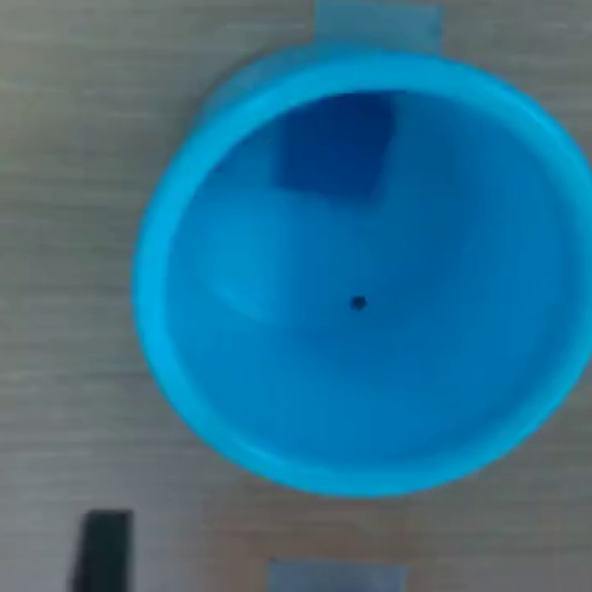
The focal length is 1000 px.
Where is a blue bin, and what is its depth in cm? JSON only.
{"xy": [376, 291], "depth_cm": 28.6}
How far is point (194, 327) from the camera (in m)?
0.244
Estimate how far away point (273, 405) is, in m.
0.245
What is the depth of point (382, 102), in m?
0.270
